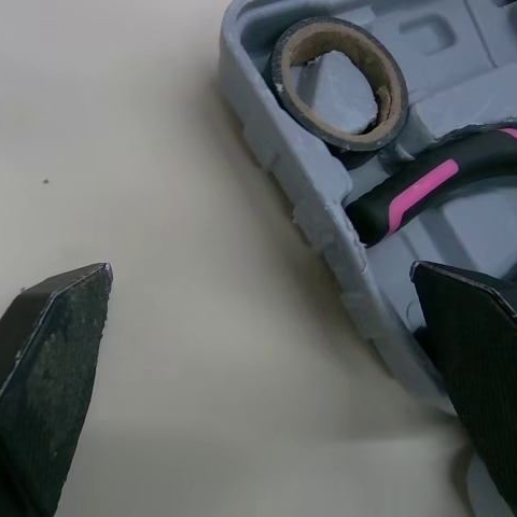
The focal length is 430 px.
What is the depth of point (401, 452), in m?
0.10
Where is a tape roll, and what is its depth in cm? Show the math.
Position in the image: (338, 81)
Edges: (286, 29), (394, 137)
Apparent size = √((394 − 286)² + (137 − 29)²) = 153 px
Real size ≈ 3.9 cm
Distance from the camera = focal length × real size / apparent size = 430 × 3.9 / 153 = 11.0 cm
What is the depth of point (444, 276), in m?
0.08
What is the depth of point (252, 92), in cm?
10.1
